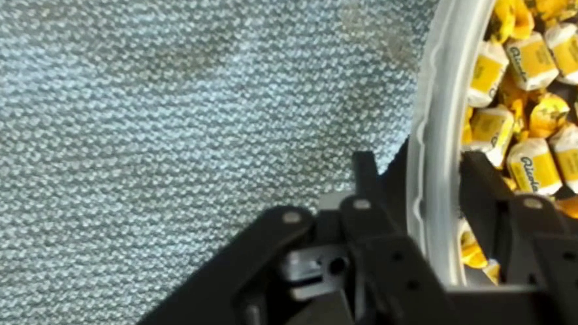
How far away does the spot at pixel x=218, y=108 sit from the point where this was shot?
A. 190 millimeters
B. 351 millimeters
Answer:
A
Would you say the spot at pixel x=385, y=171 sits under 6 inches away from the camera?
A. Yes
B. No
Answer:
B
